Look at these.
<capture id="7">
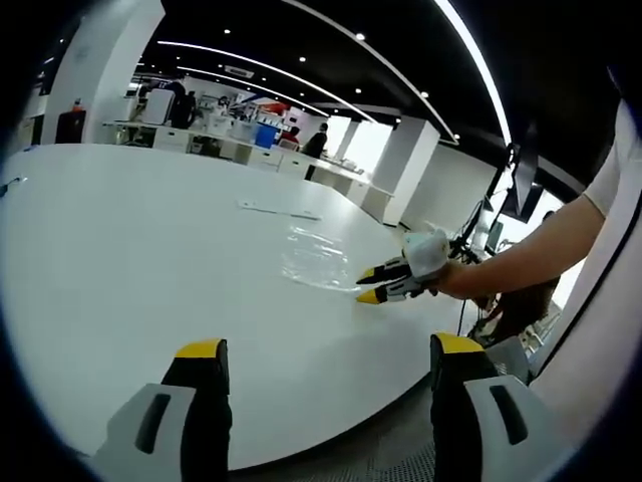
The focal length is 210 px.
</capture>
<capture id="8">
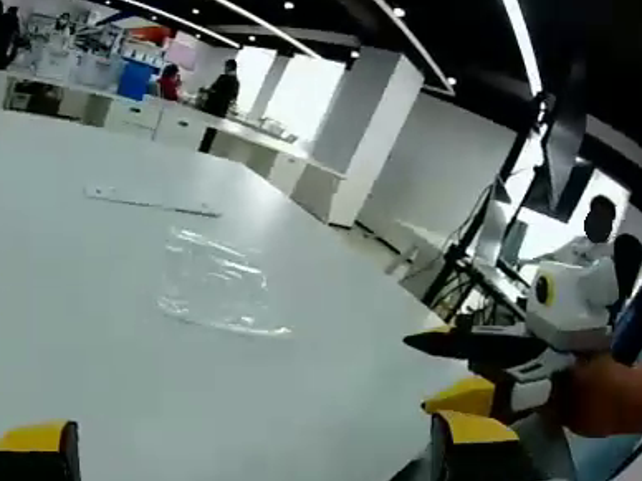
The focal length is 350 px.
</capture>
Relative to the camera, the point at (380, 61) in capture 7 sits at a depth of 254.0 centimeters.
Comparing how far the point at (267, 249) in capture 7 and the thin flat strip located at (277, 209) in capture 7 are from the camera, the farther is the thin flat strip located at (277, 209) in capture 7.
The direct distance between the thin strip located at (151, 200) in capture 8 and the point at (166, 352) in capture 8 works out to 40.0 centimeters.
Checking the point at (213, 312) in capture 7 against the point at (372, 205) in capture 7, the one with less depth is the point at (213, 312) in capture 7.
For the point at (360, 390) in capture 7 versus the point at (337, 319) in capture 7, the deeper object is the point at (337, 319) in capture 7.
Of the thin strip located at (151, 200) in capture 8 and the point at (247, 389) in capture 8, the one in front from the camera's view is the point at (247, 389) in capture 8.
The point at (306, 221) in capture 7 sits 67.2 centimeters from the camera.
